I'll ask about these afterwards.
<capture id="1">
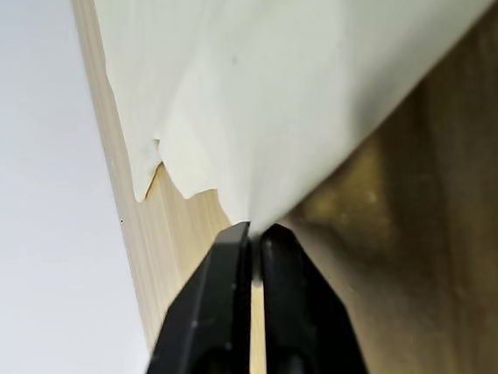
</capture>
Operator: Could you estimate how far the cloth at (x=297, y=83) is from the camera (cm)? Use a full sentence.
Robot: In this image, the depth of the cloth at (x=297, y=83) is roughly 8.9 cm.
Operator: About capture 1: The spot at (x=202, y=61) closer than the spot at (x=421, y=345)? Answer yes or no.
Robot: No.
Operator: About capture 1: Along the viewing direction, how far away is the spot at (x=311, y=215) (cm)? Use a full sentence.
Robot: The spot at (x=311, y=215) lies at roughly 9.2 cm from the camera.
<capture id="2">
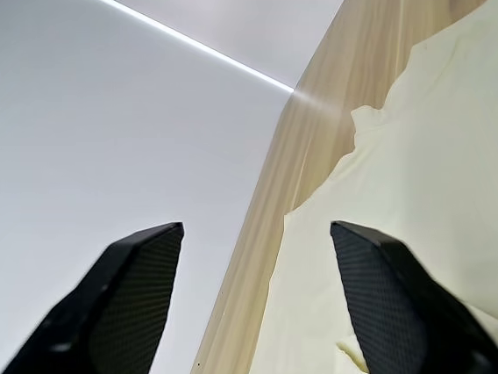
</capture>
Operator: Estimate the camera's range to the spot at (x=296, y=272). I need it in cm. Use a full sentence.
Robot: The camera's distance to the spot at (x=296, y=272) comes out to 36.5 cm.
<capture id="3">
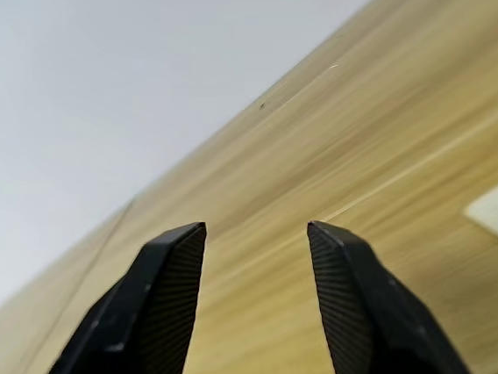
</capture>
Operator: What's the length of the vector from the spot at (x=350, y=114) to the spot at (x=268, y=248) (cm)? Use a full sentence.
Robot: A string stretched from the spot at (x=350, y=114) to the spot at (x=268, y=248) would measure 17.1 cm.
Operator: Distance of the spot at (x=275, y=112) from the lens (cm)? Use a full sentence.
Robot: The spot at (x=275, y=112) appears at a camera distance of 43.6 cm.
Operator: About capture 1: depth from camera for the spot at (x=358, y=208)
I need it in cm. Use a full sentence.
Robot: Along the camera's viewing axis, the spot at (x=358, y=208) is 8.1 cm out.
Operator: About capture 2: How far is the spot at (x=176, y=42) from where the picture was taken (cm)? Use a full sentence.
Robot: The spot at (x=176, y=42) appears at a camera distance of 89.6 cm.
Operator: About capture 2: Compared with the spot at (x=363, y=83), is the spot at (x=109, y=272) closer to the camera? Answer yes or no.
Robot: Yes.
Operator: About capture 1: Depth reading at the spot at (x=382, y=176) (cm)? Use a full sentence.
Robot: The camera sees the spot at (x=382, y=176) at a depth of 7.5 cm.
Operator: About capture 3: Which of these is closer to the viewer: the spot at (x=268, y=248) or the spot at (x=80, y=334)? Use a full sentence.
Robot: In the depth comparison of the spot at (x=268, y=248) and the spot at (x=80, y=334), the closer one is the spot at (x=80, y=334).
